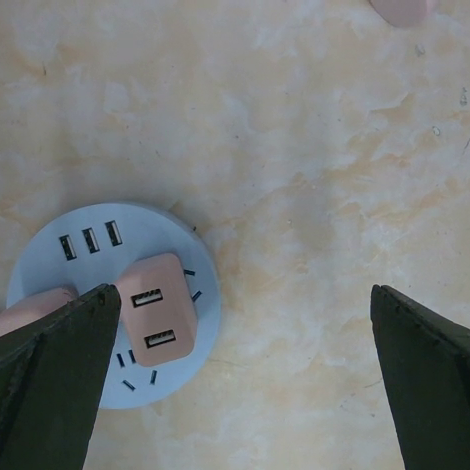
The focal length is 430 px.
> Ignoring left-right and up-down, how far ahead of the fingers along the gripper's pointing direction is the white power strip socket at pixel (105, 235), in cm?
5.9 cm
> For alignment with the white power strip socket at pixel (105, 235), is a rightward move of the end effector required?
no
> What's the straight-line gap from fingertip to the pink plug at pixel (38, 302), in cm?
9.4 cm
